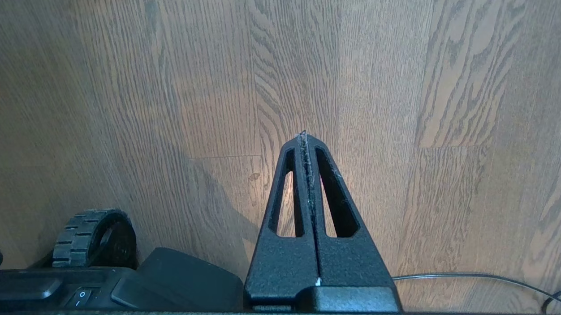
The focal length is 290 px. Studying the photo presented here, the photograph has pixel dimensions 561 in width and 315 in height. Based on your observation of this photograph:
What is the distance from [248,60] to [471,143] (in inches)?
14.61

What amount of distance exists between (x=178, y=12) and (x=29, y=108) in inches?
11.44

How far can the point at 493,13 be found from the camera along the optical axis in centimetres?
38.7

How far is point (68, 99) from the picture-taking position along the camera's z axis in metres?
0.448

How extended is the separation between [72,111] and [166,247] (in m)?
0.291

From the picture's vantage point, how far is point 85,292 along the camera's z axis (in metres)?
0.338

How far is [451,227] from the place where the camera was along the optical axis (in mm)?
519

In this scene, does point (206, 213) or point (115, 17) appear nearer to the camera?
point (115, 17)

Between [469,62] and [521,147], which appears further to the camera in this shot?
[521,147]

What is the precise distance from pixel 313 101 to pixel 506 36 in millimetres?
278

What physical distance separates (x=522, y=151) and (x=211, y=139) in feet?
1.652

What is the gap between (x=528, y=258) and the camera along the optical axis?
553 millimetres

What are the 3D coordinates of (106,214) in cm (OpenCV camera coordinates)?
(-28.4, 9.3, 46.9)

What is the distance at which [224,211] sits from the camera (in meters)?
0.523

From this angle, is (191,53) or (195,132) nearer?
(191,53)

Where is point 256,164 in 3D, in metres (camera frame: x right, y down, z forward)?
(-0.040, 0.012, 0.484)

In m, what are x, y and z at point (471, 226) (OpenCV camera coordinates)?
(0.345, 0.125, 0.521)

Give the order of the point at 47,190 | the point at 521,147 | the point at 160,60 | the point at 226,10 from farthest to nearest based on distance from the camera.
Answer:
the point at 47,190
the point at 521,147
the point at 160,60
the point at 226,10

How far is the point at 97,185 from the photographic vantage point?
51.0cm

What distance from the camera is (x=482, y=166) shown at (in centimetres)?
47.5

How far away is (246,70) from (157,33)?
0.133m

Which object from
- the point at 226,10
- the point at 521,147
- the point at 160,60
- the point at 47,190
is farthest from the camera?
the point at 47,190

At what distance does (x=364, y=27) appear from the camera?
1.299ft
